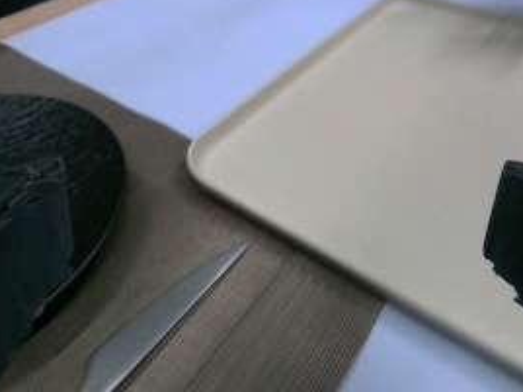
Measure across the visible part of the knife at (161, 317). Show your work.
Actual span ≈ 1.6 cm
Opposite edges: (149, 305), (171, 327)
Span in the image = √((171 − 149)² + (327 − 305)²) = 31 px
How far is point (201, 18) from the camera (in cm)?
46.9
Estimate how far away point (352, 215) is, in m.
0.25
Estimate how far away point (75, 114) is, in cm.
29.9
